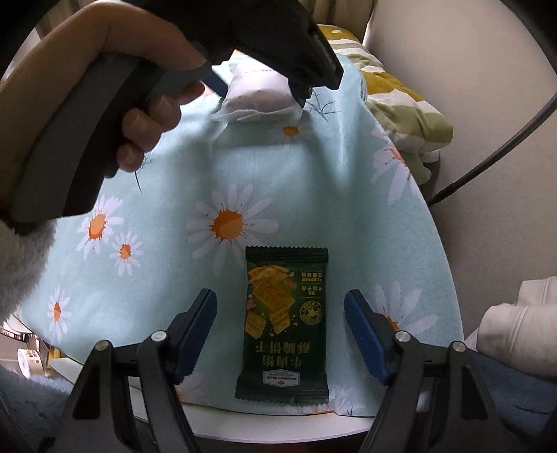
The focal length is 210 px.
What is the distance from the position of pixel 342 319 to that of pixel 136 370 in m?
0.11

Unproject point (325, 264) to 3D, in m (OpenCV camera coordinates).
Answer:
(0.029, 0.016, 0.132)

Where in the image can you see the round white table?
(278,426)

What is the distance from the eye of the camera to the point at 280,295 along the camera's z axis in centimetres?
12.3

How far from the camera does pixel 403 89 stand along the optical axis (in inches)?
15.01

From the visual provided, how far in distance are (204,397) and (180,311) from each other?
0.198ft

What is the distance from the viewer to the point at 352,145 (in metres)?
0.15

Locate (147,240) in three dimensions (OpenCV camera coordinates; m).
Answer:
(-0.101, 0.001, 0.142)

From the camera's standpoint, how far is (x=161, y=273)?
0.440ft

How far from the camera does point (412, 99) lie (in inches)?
13.67

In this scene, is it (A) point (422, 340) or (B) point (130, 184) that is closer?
(A) point (422, 340)

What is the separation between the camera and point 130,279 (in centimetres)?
13.2

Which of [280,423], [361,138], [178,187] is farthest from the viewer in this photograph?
[178,187]

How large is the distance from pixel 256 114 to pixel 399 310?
17.3 cm

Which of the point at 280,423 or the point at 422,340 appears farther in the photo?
the point at 280,423

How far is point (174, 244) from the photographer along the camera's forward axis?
141 millimetres

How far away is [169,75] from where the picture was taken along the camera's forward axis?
6.1cm

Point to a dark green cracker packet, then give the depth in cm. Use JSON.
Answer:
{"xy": [284, 328], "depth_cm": 11.5}

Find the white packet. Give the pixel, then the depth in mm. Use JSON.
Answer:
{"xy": [258, 96], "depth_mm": 152}

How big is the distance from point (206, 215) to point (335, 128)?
139 mm
